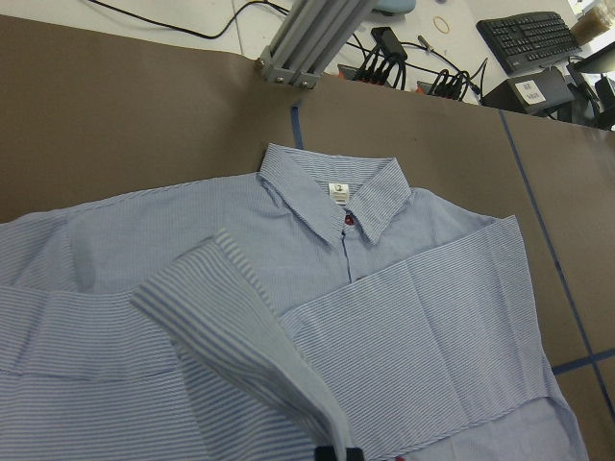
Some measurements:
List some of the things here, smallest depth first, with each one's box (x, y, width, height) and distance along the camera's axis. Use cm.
1. black power adapter: [371, 27, 36, 34]; 70.2 cm
2. black box: [482, 68, 92, 47]; 93.5 cm
3. black keyboard: [477, 12, 103, 62]; 106.7 cm

